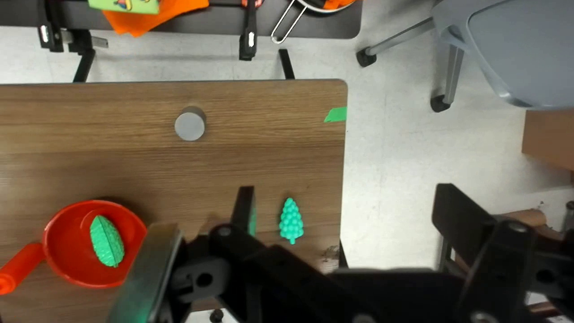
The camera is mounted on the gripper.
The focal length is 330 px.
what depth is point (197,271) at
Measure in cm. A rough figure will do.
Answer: 11 centimetres or so.
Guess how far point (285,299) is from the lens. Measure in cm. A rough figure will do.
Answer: Approximately 8 centimetres.
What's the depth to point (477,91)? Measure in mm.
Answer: 1371 millimetres.
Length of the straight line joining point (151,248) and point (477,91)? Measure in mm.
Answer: Just about 1551 millimetres.
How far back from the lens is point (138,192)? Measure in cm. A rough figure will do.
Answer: That's 56 centimetres.
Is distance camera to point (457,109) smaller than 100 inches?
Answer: yes
